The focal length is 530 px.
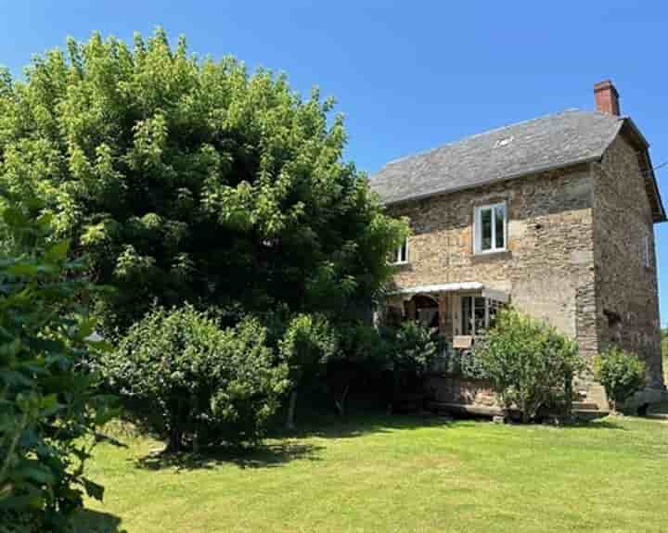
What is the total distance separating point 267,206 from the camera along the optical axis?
12.2m

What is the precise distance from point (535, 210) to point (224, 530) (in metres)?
15.3

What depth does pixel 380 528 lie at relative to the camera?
5266 millimetres

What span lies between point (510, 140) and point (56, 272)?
21.5 m

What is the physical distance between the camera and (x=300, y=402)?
1491cm

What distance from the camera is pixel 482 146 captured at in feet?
72.3

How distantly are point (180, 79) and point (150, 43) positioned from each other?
233cm

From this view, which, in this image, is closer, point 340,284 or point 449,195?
point 340,284

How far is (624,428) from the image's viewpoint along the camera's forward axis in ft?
41.7

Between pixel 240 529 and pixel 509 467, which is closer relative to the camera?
pixel 240 529

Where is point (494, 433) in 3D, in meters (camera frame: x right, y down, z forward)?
(3.58, 3.74, 11.77)

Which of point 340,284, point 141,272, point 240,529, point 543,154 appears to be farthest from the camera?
point 543,154

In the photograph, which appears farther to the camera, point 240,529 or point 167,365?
point 167,365

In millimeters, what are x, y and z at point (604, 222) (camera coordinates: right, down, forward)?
(8857, -1458, 17203)

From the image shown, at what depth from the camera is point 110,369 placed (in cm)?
841

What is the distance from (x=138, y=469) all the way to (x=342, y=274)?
7.55 metres

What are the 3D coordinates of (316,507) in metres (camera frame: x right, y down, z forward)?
(-0.19, 2.73, 5.94)

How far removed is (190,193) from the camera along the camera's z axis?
12.1m

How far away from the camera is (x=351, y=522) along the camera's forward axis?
17.8 feet

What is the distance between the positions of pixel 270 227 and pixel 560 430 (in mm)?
8234

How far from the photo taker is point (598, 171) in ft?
56.3

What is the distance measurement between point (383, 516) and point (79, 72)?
13.4 metres

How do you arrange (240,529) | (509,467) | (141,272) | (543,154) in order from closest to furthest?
1. (240,529)
2. (509,467)
3. (141,272)
4. (543,154)
